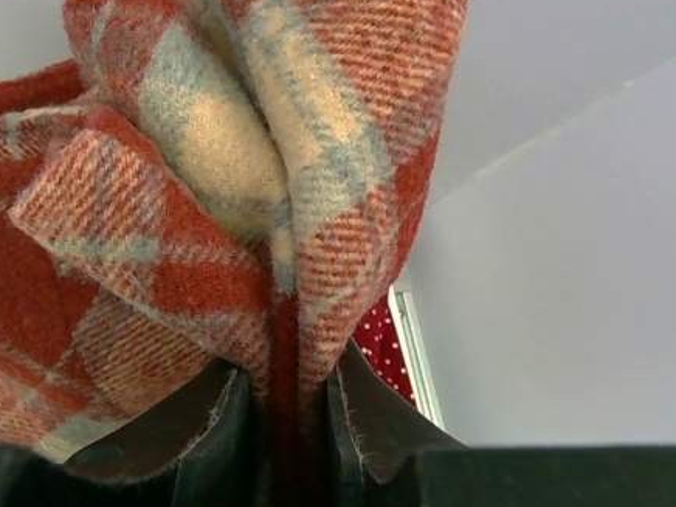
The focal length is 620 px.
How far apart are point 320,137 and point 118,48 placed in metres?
0.04

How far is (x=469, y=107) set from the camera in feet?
1.27

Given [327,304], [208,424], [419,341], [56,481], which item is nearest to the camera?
[56,481]

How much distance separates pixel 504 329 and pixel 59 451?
15.31 inches

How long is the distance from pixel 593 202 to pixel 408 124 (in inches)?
13.90

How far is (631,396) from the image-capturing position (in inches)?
15.75

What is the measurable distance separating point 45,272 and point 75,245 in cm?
3.8

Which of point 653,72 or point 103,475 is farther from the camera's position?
point 653,72

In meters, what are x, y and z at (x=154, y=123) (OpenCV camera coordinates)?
(-0.034, -0.024, 0.113)

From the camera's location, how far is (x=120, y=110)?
116 millimetres

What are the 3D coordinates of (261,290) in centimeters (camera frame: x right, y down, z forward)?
(-1.4, 0.7, 11.4)

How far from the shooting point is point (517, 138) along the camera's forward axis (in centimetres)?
45.4

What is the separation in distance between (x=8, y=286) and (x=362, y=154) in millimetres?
92

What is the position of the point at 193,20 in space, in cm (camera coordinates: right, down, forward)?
(-2.6, -4.2, 11.1)

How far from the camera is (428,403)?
0.52m

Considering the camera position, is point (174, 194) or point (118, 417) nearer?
point (174, 194)

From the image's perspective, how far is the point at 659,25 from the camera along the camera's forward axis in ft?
1.11

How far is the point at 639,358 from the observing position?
39.6 cm

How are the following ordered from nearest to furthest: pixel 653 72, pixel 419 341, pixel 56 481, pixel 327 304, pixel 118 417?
pixel 56 481, pixel 327 304, pixel 118 417, pixel 653 72, pixel 419 341

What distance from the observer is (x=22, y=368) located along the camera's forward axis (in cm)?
14.2

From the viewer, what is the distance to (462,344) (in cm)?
51.8

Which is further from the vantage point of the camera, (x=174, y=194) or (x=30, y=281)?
(x=30, y=281)
